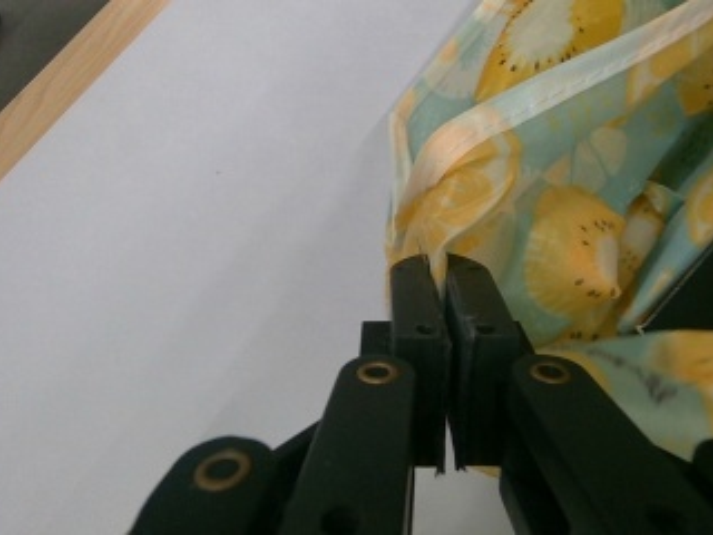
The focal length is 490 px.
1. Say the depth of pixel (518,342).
7.7 centimetres
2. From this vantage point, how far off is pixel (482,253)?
11.1 centimetres
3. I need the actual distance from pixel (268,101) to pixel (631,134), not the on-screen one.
17.7 centimetres
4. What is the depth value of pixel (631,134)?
12.2 centimetres
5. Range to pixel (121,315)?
22.5 centimetres
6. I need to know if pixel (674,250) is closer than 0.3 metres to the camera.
Yes
